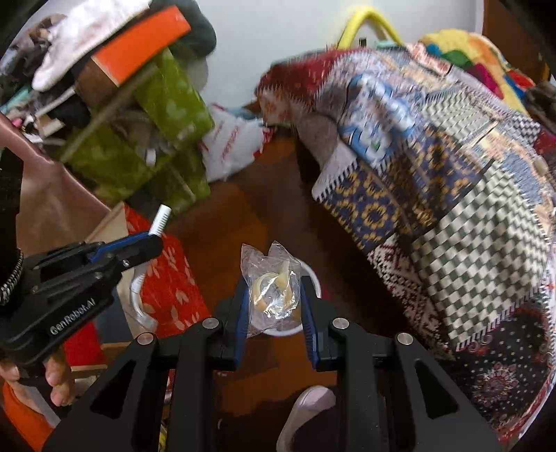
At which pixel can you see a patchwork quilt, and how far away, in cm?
[452,195], 20.8 cm

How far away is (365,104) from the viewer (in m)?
0.252

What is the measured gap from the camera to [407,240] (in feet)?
0.918

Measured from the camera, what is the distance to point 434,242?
23.1cm

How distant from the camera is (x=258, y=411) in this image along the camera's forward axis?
1.670ft

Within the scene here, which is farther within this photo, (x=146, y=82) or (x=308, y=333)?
(x=146, y=82)

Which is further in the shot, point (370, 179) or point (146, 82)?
point (146, 82)

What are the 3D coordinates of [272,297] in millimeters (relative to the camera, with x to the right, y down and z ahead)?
(1, 37, 113)

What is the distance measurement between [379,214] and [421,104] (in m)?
0.216

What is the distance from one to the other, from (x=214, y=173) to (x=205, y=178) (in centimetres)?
4.6

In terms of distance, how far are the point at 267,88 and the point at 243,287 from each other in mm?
499

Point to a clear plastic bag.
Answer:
(273,289)

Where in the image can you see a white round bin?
[317,284]

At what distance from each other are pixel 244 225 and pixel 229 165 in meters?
0.269

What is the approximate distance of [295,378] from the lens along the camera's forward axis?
539 mm

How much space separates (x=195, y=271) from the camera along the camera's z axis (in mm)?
751

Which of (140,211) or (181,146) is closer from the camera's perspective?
(181,146)

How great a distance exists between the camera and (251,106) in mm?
1007

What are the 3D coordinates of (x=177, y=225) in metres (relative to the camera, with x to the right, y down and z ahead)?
(-0.404, -0.020, 0.855)

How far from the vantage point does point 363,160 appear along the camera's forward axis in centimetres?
29.0
